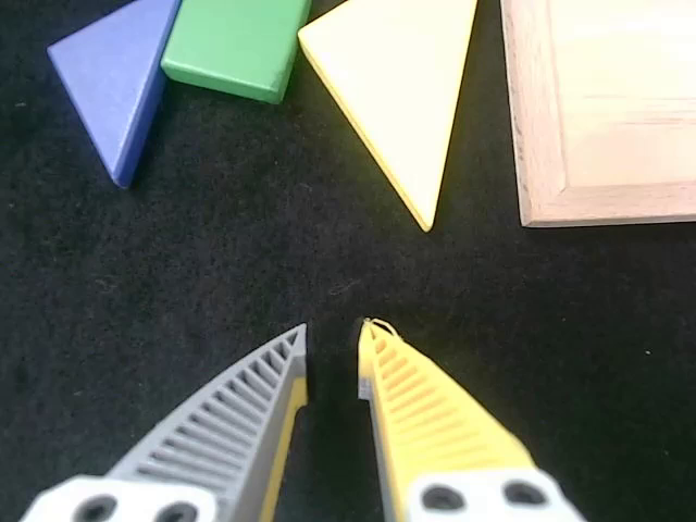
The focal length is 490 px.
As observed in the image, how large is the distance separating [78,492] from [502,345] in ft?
0.357

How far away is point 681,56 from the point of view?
14.2 cm

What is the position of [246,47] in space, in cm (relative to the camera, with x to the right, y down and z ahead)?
(-2.7, -6.1, 14.6)

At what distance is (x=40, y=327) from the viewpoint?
5.90 inches

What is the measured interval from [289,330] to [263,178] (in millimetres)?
46

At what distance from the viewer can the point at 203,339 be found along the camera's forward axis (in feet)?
0.479

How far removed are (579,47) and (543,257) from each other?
0.202ft

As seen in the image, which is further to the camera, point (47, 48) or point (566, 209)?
point (47, 48)

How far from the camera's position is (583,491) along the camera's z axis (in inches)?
5.29

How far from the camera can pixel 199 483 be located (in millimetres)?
79

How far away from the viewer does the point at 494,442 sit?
0.089 meters

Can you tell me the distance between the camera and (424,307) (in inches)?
5.59

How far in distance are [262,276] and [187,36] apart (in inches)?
2.87

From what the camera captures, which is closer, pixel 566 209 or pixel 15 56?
pixel 566 209

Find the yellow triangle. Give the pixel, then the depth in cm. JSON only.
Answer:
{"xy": [402, 88], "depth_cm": 14.2}

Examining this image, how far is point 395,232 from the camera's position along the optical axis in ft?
0.476

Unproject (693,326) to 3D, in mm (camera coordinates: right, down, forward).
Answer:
(98, 20, 136)
